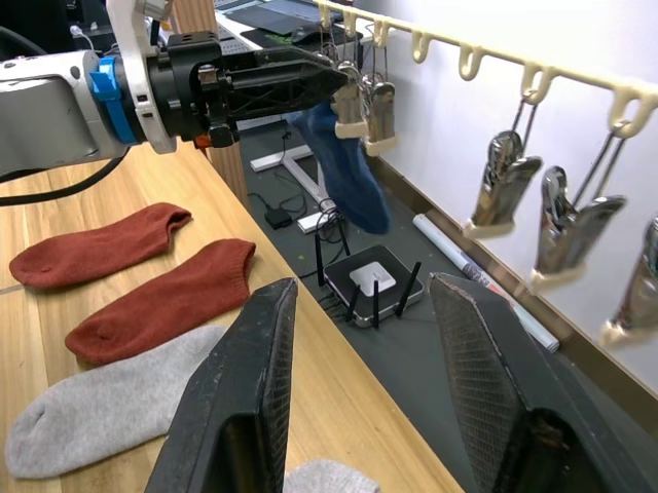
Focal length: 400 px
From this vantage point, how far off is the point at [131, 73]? Depth: 0.225 m.
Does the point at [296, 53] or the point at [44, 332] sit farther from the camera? The point at [44, 332] is more distant.
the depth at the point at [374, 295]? It's about 1.057 m away.
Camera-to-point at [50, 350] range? 0.374 m, roughly.
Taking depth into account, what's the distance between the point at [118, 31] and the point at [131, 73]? Close to 0.022 m.
